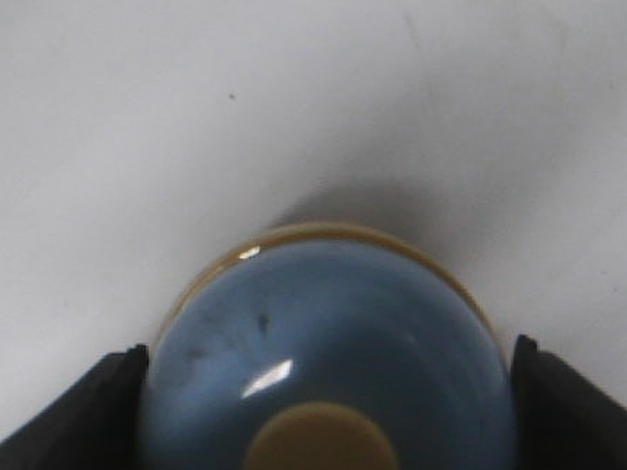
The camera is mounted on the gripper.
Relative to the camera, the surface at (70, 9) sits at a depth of 6.3 inches.
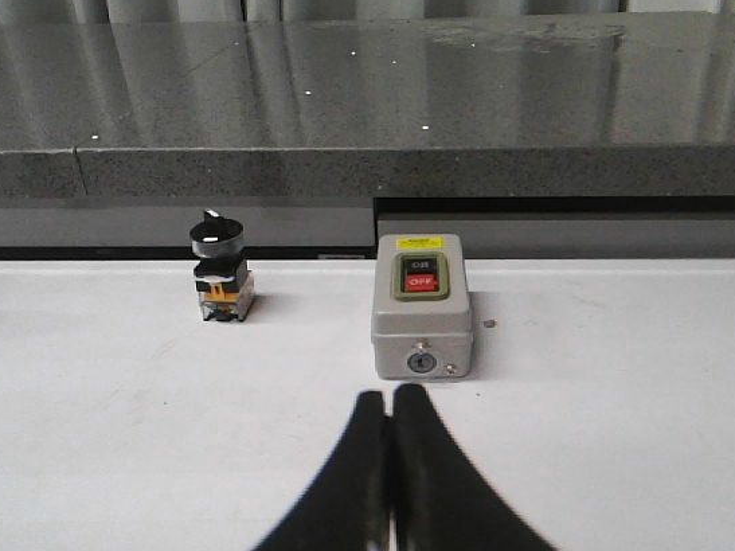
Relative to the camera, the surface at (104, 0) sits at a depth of 41.7 inches.
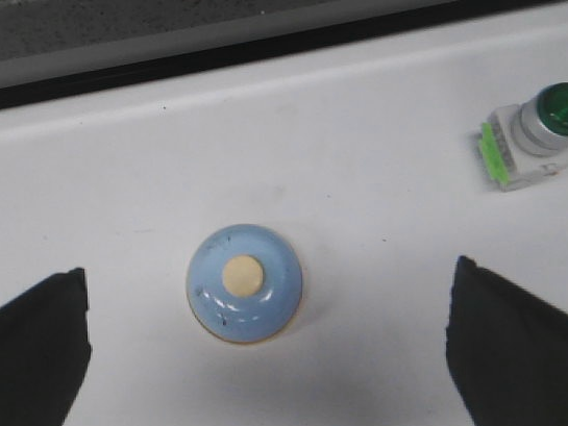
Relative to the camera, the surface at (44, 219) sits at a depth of 11.5 inches.
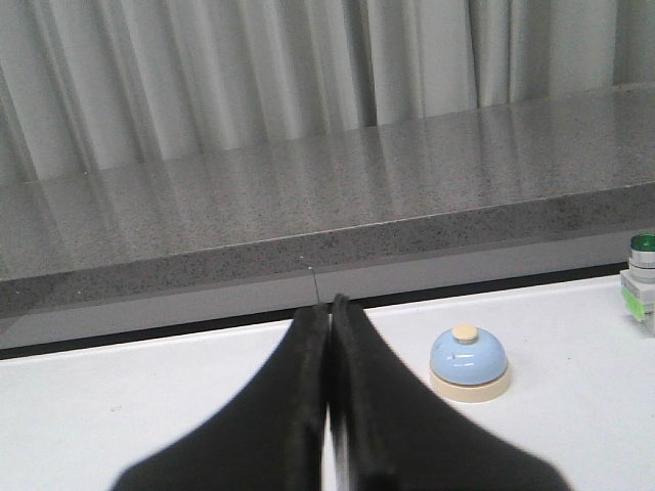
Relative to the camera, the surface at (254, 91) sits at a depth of 43.9 inches.
